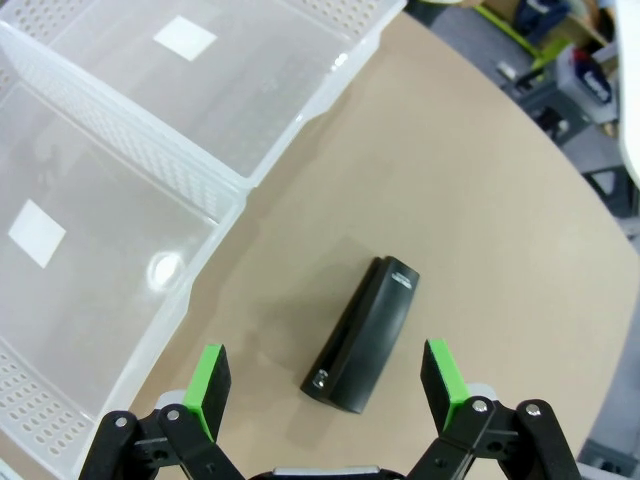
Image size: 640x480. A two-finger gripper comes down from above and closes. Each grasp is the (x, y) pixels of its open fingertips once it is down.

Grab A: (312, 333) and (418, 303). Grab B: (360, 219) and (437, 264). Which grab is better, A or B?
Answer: A

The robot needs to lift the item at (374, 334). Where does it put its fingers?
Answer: [[322, 300], [407, 344]]

